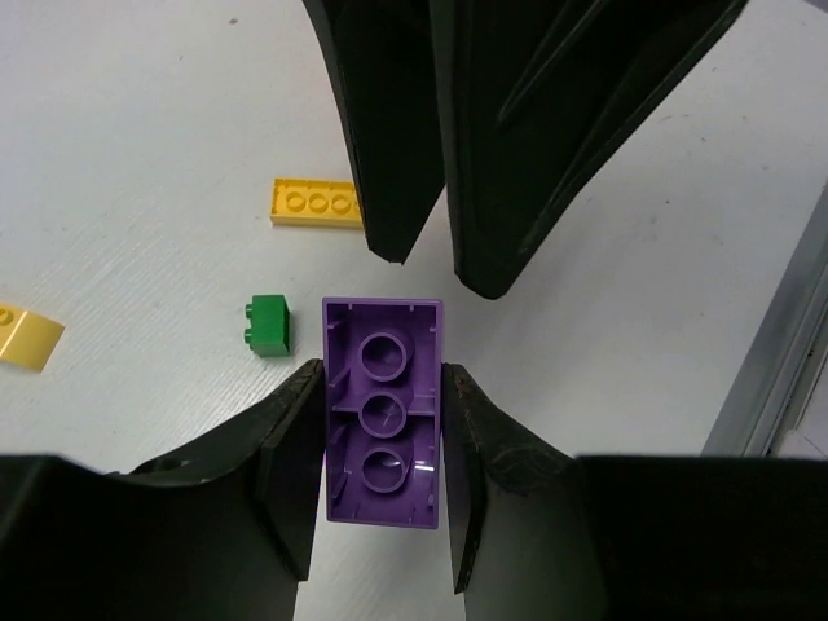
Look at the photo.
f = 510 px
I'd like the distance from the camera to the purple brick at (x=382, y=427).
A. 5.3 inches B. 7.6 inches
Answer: A. 5.3 inches
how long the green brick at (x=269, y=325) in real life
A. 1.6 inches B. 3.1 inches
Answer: A. 1.6 inches
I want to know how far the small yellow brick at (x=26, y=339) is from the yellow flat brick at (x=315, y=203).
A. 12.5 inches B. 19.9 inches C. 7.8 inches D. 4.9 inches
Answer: C. 7.8 inches
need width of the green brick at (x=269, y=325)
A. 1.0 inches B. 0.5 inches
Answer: A. 1.0 inches
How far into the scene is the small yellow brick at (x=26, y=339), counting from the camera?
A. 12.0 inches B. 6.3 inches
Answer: A. 12.0 inches
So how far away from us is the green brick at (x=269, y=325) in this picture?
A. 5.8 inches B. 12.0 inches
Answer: B. 12.0 inches
